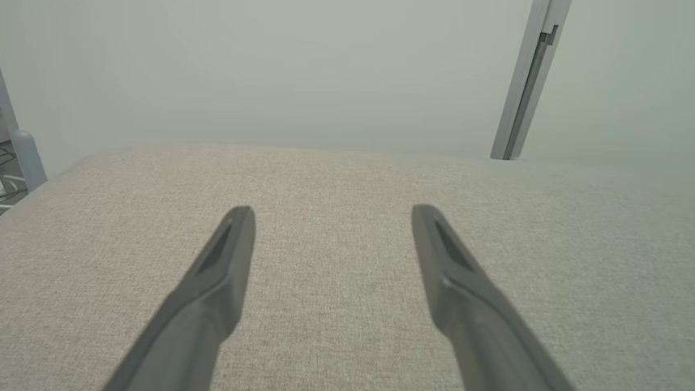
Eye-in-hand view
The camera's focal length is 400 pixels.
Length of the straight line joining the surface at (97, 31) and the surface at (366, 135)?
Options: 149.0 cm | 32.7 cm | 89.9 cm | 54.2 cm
54.2 cm
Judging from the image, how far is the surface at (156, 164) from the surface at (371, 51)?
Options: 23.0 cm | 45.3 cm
45.3 cm
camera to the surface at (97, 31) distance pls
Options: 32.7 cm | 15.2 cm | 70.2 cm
70.2 cm
